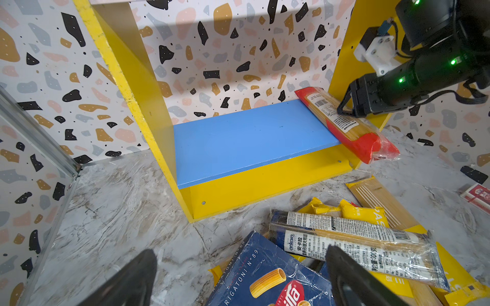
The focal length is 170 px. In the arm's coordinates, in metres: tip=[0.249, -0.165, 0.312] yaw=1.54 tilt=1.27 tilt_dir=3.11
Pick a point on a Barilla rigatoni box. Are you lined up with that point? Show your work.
Barilla rigatoni box: at (264, 277)
Going straight down, the gripper lands: below the image
Error right in the image ≈ 0.035 m
Error up in the image ≈ 0.044 m
Image right, in the arm's axes = (cos(yaw), sin(yaw)) = (cos(1.54), sin(1.54)) = (0.031, 1.000)
Image up, in the arm's axes = (-sin(yaw), cos(yaw)) = (-1.000, 0.031)
Move = error right × image right + error up × image up = 0.035 × (0.031, 1.000) + 0.044 × (-1.000, 0.031) = (-0.043, 0.036) m
Goal = tip + move = (0.249, -0.165) + (-0.043, 0.036) = (0.206, -0.129) m
Length of the move = √((-0.043)² + 0.036²) = 0.056 m
Lined up (within 0.02 m)? 0.056 ≥ 0.02, so no
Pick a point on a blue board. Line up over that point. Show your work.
Blue board: at (230, 143)
Going straight down, the gripper lands: below the image
Error right in the image ≈ -0.024 m
Error up in the image ≈ 0.286 m
Image right, in the arm's axes = (cos(yaw), sin(yaw)) = (cos(1.54), sin(1.54)) = (0.031, 1.000)
Image up, in the arm's axes = (-sin(yaw), cos(yaw)) = (-1.000, 0.031)
Move = error right × image right + error up × image up = -0.024 × (0.031, 1.000) + 0.286 × (-1.000, 0.031) = (-0.287, -0.015) m
Goal = tip + move = (0.249, -0.165) + (-0.287, -0.015) = (-0.038, -0.180) m
Length of the move = √((-0.287)² + (-0.015)²) = 0.287 m
Lined up before moving (within 0.02 m)? 0.287 ≥ 0.02, so no
